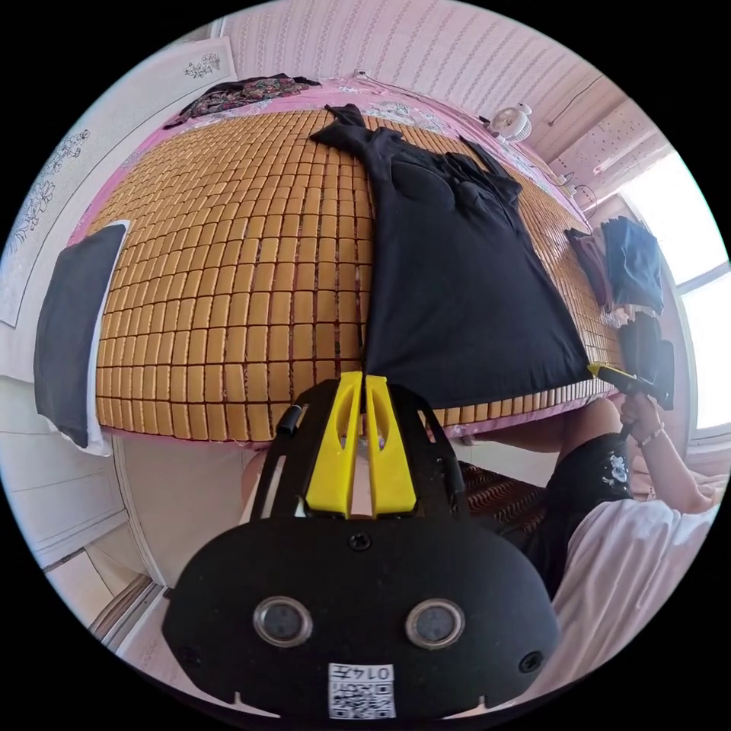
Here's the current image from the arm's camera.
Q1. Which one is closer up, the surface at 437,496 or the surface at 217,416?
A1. The surface at 437,496

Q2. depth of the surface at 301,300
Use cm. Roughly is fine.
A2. 22 centimetres

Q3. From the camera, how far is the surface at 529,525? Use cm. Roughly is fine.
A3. 27 centimetres

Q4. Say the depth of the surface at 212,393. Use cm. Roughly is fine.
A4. 18 centimetres

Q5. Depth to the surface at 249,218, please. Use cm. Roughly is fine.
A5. 21 centimetres

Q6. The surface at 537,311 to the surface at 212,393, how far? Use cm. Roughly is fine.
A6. 46 centimetres

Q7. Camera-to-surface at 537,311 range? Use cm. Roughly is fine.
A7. 28 centimetres

